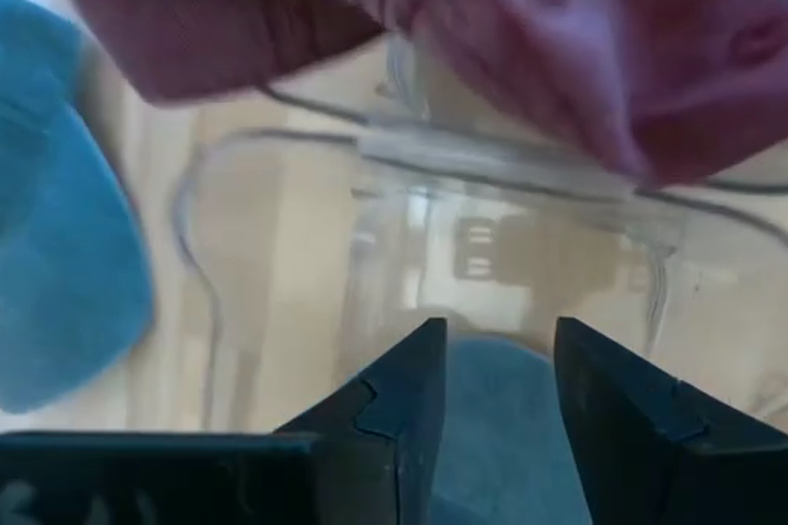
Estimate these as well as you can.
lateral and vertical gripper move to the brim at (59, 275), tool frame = left by 7.8 inches, down by 1.2 inches
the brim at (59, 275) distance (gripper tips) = 9.1 inches
